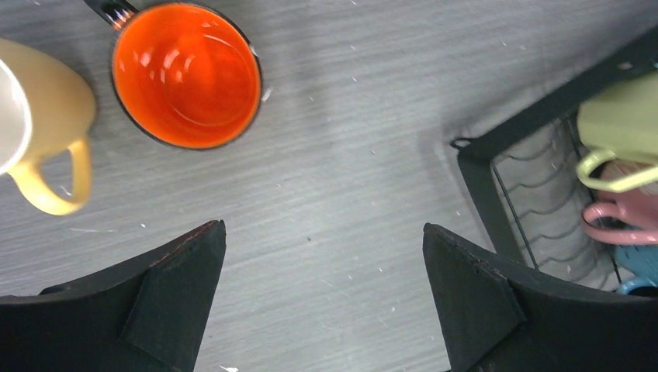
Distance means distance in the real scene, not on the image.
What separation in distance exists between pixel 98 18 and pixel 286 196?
20.6 cm

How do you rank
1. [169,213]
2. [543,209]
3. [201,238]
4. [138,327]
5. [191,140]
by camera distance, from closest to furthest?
[138,327], [201,238], [191,140], [169,213], [543,209]

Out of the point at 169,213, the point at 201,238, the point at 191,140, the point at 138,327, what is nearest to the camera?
the point at 138,327

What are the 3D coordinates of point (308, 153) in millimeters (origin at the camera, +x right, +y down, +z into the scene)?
(-19, -33, 314)

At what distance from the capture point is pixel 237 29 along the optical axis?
19.8 centimetres

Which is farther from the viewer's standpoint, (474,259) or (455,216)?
(455,216)

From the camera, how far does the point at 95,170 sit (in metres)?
0.284

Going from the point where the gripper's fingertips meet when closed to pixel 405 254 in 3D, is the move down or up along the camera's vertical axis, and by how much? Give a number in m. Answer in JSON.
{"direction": "down", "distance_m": 0.055}

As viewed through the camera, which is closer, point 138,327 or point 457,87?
point 138,327

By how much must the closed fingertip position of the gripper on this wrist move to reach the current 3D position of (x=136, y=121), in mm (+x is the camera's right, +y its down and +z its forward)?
(-115, -59, 54)

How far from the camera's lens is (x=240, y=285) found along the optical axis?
34.0 centimetres

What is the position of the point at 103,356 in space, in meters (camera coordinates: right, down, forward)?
(-0.047, 0.035, 0.069)

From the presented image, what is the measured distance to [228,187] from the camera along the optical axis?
31.0 cm

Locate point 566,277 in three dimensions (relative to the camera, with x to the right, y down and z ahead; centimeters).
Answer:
(27.9, 10.4, 38.9)

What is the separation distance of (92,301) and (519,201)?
37.6cm

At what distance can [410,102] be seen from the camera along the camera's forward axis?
12.56 inches

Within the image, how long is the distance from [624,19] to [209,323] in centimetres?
52.3

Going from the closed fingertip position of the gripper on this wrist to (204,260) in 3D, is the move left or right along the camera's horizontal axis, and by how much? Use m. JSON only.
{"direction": "left", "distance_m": 0.044}

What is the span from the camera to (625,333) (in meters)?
0.050

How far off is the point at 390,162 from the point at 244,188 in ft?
0.473

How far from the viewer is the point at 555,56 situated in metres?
0.333

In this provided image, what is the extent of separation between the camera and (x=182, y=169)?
0.298 m

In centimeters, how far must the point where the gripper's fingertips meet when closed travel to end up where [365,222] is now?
20.2

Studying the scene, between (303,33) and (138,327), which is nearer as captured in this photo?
(138,327)

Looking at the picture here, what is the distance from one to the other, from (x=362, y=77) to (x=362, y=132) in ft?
0.164

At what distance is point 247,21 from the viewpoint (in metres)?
0.274

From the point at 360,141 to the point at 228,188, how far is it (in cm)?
13.1
